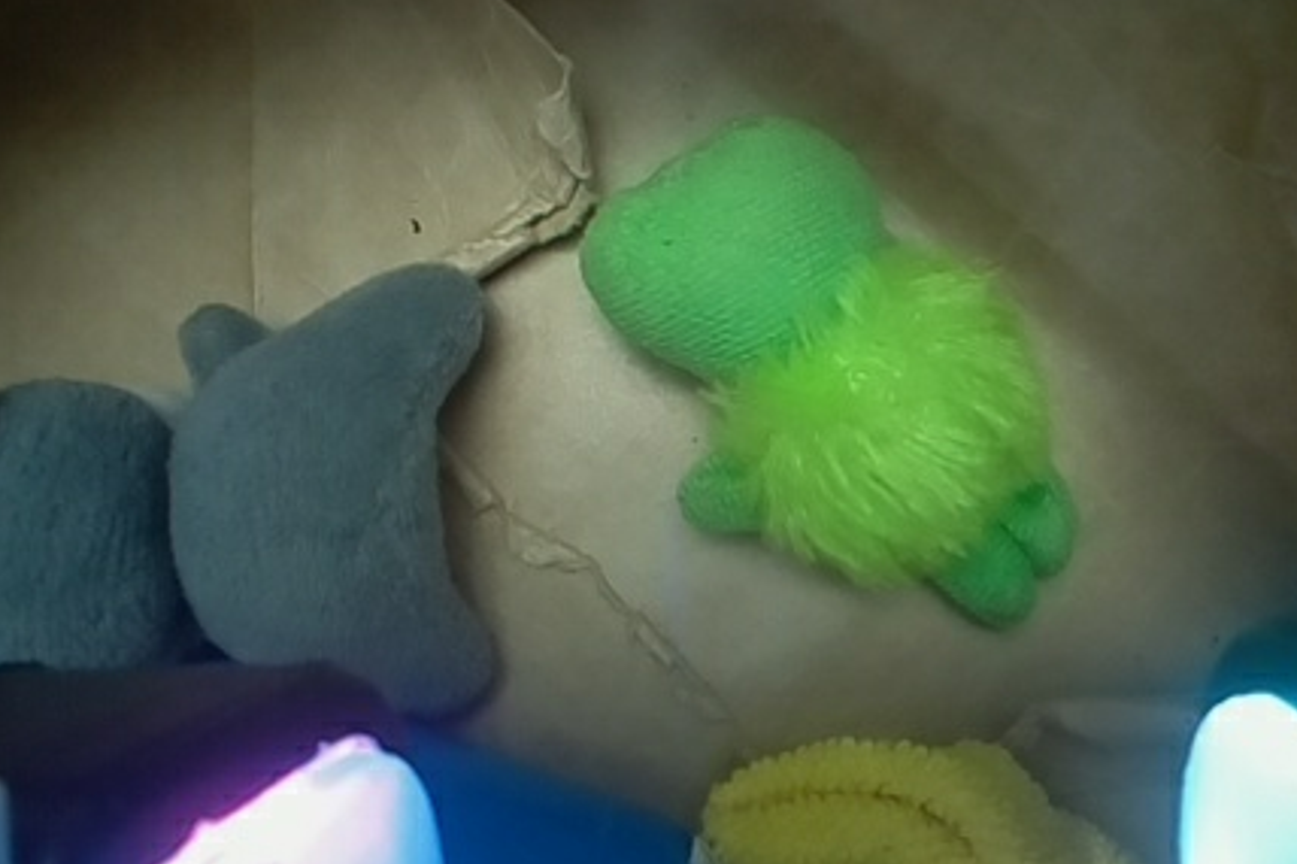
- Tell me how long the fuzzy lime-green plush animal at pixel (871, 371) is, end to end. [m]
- 0.061 m
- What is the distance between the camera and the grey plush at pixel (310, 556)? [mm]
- 112 mm
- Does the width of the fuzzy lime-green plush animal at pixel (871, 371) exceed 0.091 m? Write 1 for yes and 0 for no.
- 0
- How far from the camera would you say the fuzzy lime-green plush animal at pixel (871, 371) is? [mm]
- 118 mm
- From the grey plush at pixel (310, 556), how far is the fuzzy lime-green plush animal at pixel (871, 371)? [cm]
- 6.8 cm
